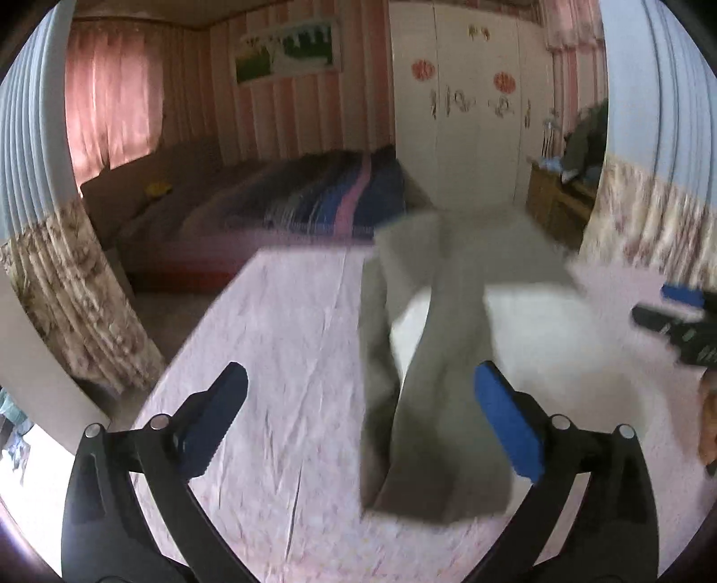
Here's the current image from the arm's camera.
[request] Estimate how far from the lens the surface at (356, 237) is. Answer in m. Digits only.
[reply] 1.3
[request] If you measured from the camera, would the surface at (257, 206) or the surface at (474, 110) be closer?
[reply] surface at (257, 206)
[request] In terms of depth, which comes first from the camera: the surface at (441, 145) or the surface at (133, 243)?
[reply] surface at (133, 243)
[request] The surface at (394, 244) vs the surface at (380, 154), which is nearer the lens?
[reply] surface at (394, 244)
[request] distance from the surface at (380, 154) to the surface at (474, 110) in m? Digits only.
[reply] 1.1
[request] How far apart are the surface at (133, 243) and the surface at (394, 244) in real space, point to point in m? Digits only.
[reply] 2.0
